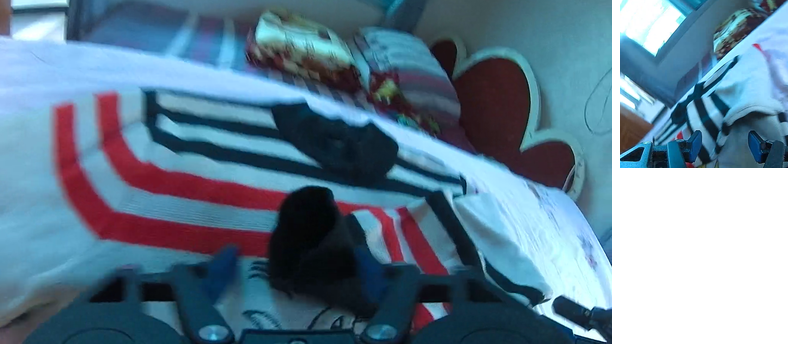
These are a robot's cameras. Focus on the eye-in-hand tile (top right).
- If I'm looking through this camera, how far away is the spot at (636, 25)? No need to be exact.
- Estimated at 6 feet.
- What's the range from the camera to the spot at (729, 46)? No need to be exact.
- I'd estimate 4 feet.
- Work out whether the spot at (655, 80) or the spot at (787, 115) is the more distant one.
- The more distant is the spot at (655, 80).
